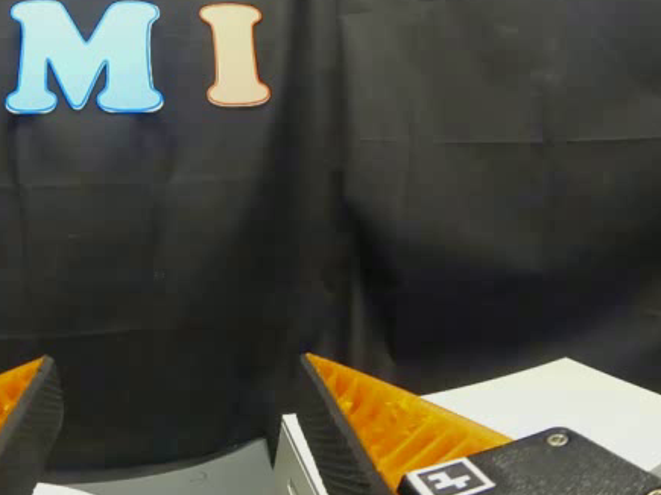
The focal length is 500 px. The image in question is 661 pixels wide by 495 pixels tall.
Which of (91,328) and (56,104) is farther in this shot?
(91,328)

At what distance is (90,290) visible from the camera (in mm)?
1011

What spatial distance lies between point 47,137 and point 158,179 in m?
0.274

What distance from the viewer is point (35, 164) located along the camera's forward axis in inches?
35.80

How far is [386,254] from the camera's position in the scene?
111.5cm

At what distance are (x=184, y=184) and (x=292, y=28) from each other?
567 mm

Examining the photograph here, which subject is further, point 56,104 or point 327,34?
point 327,34

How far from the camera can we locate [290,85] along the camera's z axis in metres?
1.204

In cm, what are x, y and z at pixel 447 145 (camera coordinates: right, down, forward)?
(24.9, -22.9, 99.6)

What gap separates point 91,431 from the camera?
1.082m

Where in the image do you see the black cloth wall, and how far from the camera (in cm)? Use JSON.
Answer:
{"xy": [58, 227], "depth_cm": 95.3}

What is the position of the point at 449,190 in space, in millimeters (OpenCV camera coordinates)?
(245, -122, 995)

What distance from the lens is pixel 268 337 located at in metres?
1.292

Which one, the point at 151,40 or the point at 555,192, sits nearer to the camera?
the point at 555,192

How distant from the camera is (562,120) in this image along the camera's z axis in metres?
0.823

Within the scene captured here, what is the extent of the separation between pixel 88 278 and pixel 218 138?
1.570 ft

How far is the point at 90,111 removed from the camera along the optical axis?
95.8 cm

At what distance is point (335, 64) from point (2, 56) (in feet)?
2.716
